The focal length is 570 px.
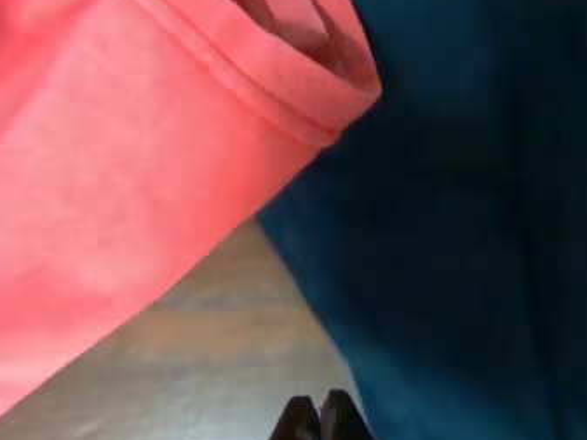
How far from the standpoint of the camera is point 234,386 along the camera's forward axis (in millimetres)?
176

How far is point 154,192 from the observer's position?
17.1 centimetres

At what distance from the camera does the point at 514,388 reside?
15.3 centimetres

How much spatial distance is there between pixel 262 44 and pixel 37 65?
7.2 cm

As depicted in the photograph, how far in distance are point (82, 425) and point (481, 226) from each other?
5.45 inches

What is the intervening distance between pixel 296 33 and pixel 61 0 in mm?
74

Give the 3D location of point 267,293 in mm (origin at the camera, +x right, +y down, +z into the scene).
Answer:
(-8, 23, 178)

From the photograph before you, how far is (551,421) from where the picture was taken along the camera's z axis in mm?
151

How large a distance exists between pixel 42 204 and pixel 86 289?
29 millimetres

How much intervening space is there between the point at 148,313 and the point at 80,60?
80 mm

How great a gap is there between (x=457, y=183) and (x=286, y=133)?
0.174 feet

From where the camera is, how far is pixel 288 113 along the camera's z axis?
164 mm

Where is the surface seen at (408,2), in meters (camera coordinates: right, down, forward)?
(0.035, -0.067, 0.173)

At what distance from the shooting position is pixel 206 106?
0.546ft

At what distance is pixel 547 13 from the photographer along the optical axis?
0.552 ft

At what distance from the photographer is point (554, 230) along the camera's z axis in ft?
0.531

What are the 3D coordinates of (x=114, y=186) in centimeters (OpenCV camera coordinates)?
(-5.3, -1.0, 17.1)

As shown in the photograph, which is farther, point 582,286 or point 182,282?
point 182,282

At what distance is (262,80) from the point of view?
16.0 centimetres
